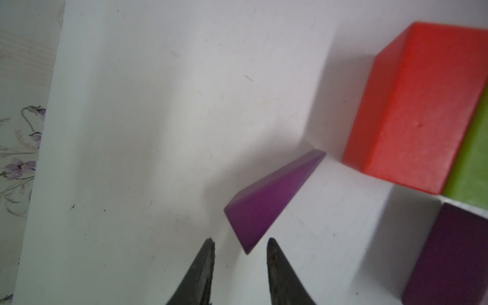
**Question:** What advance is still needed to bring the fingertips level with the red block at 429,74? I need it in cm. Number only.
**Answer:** 0.9

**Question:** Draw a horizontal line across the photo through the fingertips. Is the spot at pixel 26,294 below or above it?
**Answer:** below

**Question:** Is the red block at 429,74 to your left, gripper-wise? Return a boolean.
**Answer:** false

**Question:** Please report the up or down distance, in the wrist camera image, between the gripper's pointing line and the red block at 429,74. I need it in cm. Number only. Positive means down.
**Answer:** -8.3

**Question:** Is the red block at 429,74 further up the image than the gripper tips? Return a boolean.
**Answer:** true

